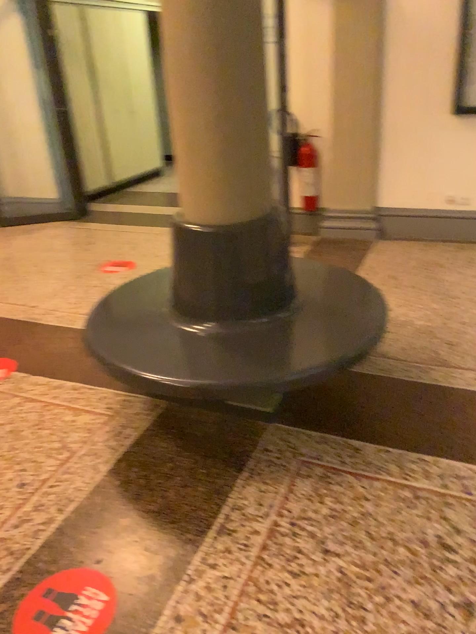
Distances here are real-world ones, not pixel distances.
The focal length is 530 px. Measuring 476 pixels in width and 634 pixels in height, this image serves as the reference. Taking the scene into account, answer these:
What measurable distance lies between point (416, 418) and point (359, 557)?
791mm

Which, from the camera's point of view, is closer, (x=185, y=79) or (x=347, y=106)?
(x=185, y=79)

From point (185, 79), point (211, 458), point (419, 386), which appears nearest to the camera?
point (185, 79)

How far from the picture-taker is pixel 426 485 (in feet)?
6.32

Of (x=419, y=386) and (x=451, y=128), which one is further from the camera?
(x=451, y=128)

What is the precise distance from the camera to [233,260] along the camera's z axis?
2.08 meters

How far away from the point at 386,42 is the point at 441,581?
381cm

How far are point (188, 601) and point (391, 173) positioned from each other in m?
3.77

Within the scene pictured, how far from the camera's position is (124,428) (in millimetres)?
2355

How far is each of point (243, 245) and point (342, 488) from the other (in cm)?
99

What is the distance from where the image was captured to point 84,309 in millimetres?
3623

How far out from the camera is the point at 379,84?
4.15 m

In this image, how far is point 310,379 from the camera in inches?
74.1

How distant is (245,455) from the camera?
214 cm

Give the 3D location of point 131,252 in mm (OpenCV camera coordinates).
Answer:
(-929, -506, 4641)

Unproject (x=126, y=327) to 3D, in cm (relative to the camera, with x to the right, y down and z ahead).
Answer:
(-48, 7, 229)

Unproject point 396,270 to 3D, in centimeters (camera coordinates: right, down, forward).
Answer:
(118, -30, 388)

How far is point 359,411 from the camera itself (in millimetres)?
2344

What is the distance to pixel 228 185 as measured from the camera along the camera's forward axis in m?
2.03

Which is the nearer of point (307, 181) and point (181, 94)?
point (181, 94)

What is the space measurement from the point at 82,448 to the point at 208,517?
699mm

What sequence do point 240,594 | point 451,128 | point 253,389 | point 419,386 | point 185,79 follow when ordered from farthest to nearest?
point 451,128
point 419,386
point 185,79
point 253,389
point 240,594

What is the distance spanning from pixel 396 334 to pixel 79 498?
6.14ft
